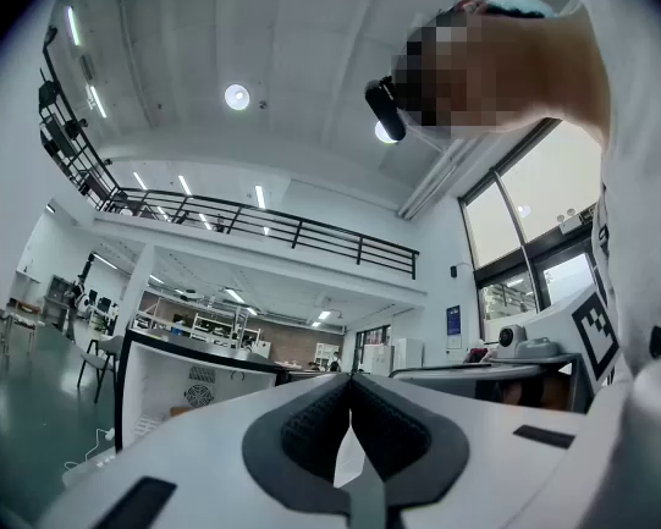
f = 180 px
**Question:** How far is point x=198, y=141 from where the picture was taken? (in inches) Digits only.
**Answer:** 136.0

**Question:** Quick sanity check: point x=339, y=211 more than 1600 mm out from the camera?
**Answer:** yes

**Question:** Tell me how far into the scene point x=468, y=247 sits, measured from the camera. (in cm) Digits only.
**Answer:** 271.6

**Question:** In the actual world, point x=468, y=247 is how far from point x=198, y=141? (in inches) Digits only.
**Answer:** 237.1

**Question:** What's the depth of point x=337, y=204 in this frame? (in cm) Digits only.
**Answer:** 397.1

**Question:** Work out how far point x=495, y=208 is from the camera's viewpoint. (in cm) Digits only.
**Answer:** 240.1

